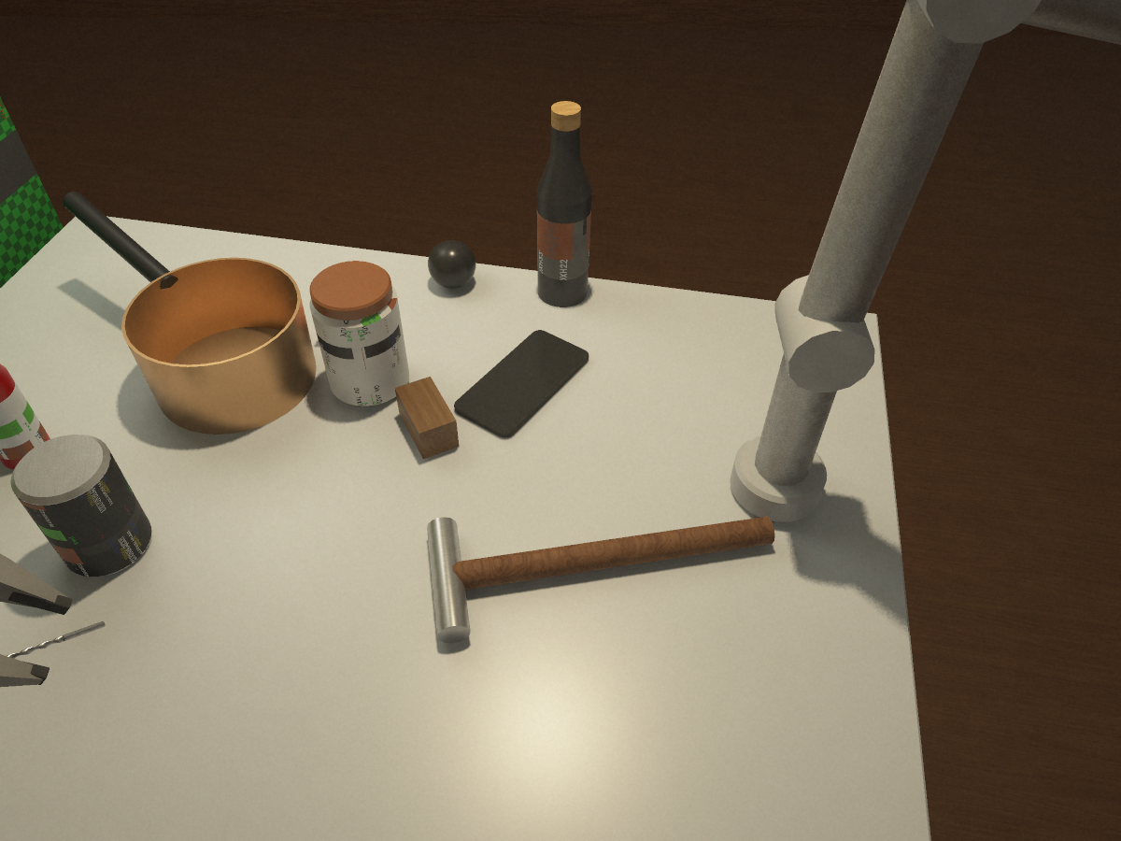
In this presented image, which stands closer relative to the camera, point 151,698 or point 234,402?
point 151,698

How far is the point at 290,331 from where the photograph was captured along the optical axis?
32.83 inches

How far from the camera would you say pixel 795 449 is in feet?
2.429

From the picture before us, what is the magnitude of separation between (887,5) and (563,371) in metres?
3.671

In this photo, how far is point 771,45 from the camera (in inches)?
147.67

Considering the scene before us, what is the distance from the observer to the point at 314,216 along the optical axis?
278.8cm

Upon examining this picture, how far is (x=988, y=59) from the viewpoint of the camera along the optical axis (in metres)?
3.681

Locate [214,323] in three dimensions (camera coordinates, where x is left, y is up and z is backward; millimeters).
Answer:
(385, 108, -949)

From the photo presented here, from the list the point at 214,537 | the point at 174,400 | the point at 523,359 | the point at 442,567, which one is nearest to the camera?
the point at 442,567

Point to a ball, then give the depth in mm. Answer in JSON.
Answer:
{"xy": [451, 263], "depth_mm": 982}

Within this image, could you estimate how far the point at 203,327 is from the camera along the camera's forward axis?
943 millimetres

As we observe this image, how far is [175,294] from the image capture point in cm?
89.9

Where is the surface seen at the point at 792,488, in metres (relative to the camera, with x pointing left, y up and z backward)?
(-0.211, -0.062, -0.774)

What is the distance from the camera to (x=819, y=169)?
3.033m

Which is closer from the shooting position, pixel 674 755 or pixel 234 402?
pixel 674 755

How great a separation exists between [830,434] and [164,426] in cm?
67.6

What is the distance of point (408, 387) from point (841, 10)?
146.46 inches

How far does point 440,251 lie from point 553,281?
136 mm
